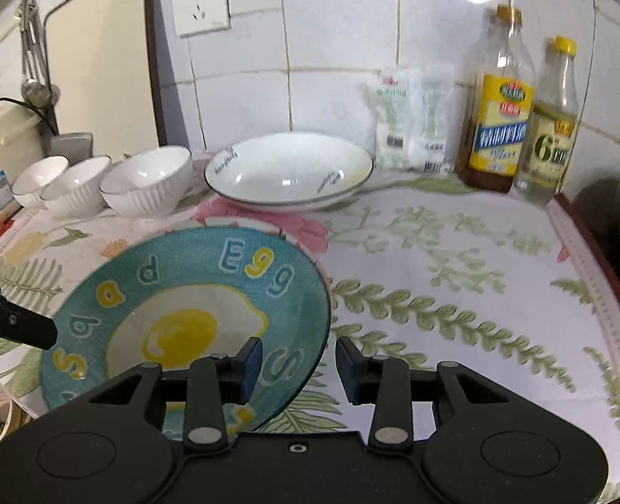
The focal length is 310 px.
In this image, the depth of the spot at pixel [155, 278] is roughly 23.4cm.
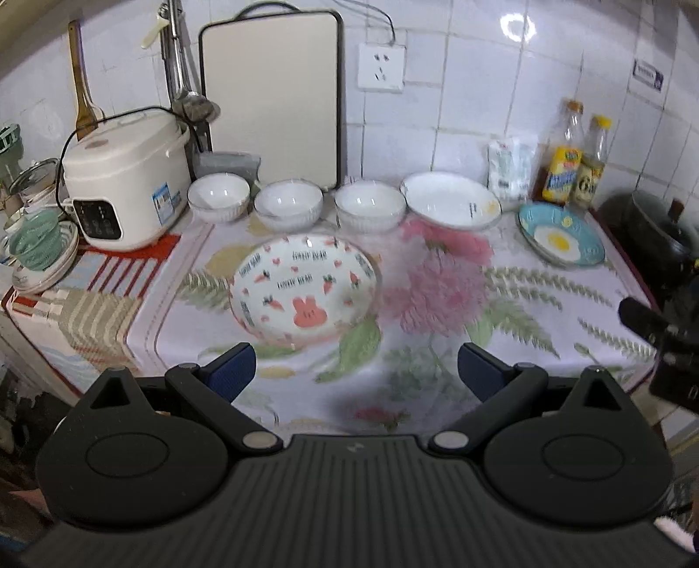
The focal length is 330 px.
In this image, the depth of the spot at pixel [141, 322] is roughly 40.5cm.
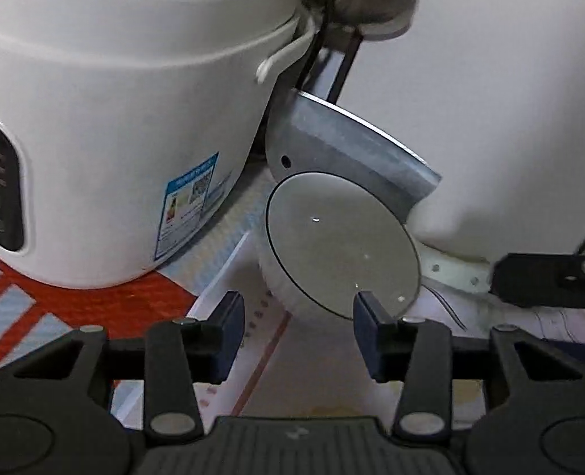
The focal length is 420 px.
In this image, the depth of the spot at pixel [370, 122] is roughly 33.3cm.
